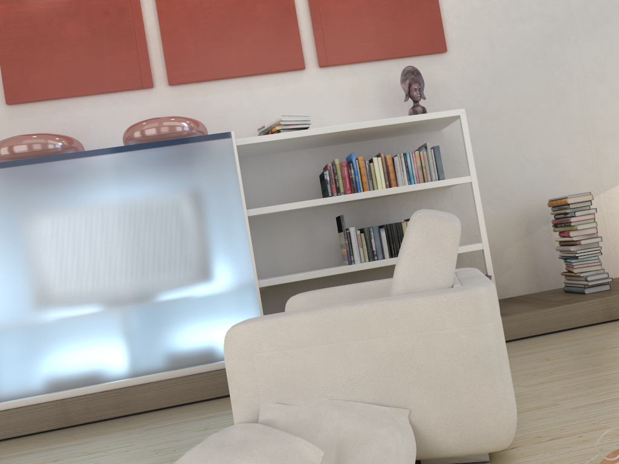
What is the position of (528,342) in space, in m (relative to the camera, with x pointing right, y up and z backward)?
(1.33, -0.68, -3.27)

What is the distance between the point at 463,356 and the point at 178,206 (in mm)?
2051

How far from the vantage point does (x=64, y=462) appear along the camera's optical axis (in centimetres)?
244

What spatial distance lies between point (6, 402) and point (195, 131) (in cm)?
191

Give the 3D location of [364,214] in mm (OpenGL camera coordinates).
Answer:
(414, 133, -4011)

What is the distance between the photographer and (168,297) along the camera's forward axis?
3.15 m

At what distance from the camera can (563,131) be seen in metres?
4.24

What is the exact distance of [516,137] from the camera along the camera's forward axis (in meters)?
4.19

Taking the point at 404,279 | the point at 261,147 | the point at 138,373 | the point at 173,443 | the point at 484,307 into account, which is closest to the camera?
the point at 484,307

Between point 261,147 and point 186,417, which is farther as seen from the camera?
point 261,147

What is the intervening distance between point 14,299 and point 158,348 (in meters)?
0.85

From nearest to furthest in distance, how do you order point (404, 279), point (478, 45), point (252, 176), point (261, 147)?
point (404, 279) < point (261, 147) < point (252, 176) < point (478, 45)

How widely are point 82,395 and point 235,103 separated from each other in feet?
7.24

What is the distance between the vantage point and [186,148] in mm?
3205

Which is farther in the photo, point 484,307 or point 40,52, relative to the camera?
point 40,52

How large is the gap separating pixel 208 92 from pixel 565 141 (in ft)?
9.18

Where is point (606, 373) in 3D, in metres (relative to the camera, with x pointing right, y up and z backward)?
(1.36, -0.65, -2.45)

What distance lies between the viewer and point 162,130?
3.27m

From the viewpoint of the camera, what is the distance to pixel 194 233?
3187mm

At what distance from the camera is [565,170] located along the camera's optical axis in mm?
4225

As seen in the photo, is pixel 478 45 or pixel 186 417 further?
pixel 478 45

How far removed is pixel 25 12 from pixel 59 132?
865 millimetres

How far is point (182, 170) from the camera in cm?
320
